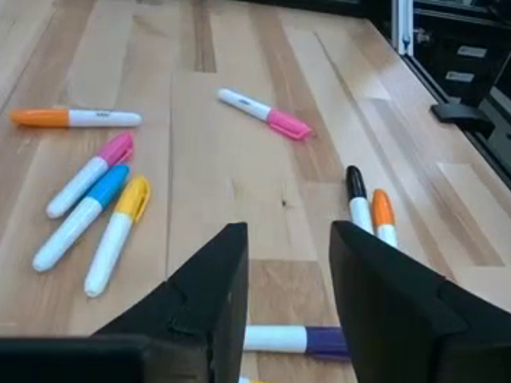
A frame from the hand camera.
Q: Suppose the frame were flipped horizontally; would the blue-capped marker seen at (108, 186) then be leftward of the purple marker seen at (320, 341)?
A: No.
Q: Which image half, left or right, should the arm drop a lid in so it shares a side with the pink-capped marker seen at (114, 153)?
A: Left.
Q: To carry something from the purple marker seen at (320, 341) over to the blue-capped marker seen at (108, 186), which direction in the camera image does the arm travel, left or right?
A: Left.
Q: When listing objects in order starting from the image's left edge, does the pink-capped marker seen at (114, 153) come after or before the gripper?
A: Before.
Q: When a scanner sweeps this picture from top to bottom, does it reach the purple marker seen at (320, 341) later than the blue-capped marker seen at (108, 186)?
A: Yes.
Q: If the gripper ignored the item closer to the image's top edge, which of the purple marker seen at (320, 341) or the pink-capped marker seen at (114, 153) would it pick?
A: The purple marker.
